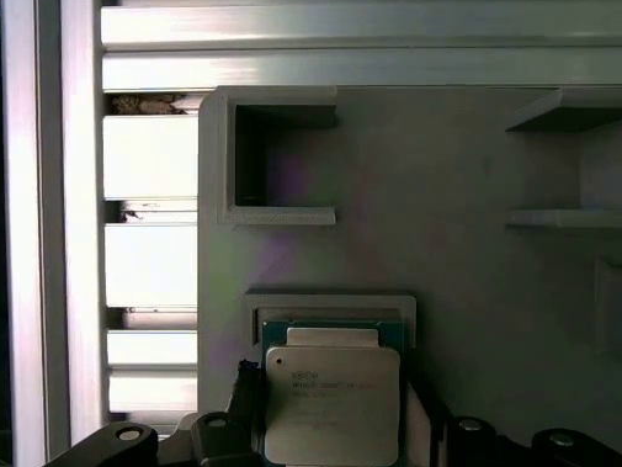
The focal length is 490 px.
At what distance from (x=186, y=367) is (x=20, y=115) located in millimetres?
112

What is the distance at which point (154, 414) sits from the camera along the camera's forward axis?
185 mm

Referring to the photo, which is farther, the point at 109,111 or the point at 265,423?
the point at 109,111

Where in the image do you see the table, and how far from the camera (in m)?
(408, 28), 0.174 m

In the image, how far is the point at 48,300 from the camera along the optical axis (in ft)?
0.591

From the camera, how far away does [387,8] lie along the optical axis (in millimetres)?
174

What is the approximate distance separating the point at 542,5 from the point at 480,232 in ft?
0.280

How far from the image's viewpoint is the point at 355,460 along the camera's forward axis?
0.503 ft

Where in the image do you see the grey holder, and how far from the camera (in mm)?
[493, 287], 172 mm

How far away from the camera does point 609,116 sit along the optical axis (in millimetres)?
143

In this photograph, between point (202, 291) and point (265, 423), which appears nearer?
point (265, 423)

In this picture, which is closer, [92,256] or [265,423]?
[265,423]

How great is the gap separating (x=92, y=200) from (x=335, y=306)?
97mm

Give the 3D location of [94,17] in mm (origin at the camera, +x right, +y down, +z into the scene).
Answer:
(-79, -79, 175)

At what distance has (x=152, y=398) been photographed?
18.2cm

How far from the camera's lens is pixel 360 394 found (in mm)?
151

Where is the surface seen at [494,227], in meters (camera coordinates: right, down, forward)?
(0.064, -0.002, 0.171)

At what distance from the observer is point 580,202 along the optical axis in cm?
17.0

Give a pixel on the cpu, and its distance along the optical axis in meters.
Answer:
[330, 375], 0.151 meters

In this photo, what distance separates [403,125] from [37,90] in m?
0.134
